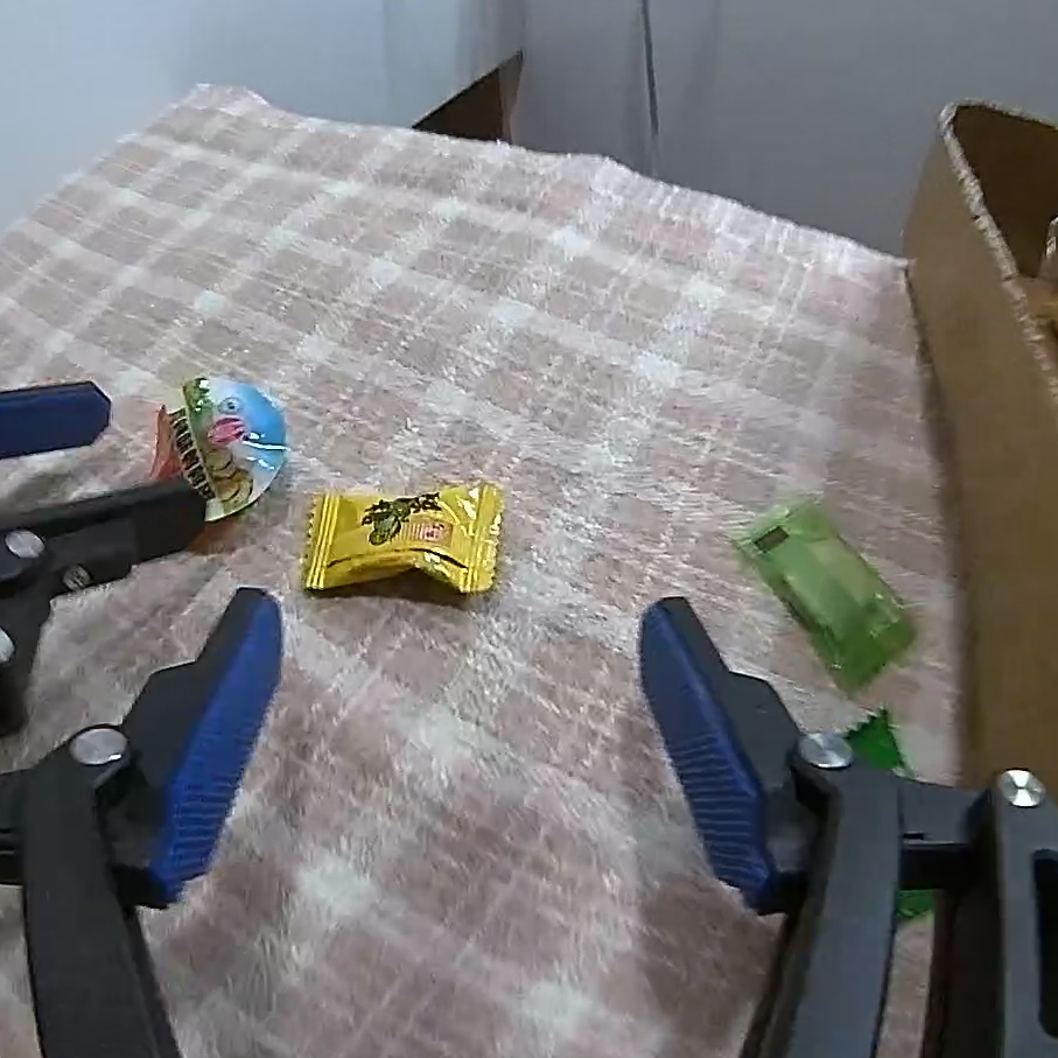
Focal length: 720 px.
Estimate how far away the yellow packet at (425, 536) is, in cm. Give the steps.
Physical size ≈ 4.4 cm
Opposite edges: (309, 535), (499, 538)
Size in the image = √((499 - 309)² + (538 - 535)²) = 190 px
Depth = focal length × physical size / size in the image = 720 × 4.4 / 190 = 16.7 cm
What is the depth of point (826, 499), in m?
0.16
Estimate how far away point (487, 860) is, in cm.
11.7
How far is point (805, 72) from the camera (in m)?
0.50
